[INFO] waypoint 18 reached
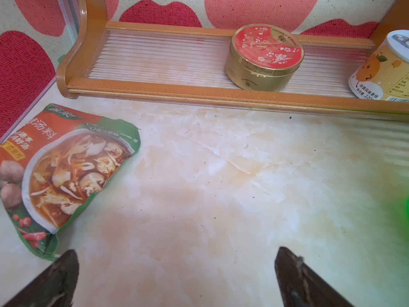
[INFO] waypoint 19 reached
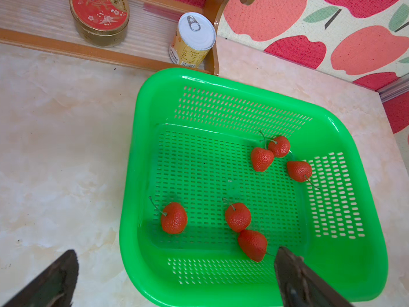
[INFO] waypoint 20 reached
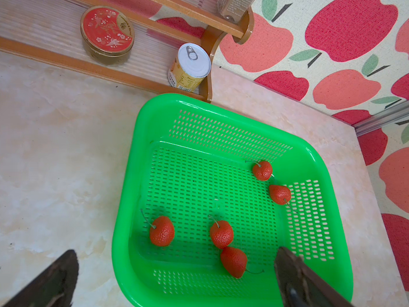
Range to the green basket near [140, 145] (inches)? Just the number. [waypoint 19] 8.3
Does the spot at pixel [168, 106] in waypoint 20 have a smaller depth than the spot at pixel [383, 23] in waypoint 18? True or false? True
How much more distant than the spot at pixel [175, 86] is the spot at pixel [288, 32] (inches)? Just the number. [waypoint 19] 9.7
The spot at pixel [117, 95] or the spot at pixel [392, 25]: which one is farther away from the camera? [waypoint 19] spot at pixel [392, 25]
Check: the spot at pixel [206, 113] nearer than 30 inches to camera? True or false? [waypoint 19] True
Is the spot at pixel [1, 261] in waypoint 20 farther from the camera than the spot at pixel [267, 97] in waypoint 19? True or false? False
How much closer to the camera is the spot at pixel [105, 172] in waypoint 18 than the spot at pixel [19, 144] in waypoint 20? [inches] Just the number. 3.0
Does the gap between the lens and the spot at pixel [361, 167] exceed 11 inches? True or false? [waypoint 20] True
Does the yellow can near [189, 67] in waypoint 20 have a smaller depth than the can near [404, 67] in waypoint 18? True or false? False
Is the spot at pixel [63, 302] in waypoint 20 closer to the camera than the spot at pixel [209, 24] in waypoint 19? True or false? True
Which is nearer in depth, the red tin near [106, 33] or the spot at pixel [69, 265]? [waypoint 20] spot at pixel [69, 265]
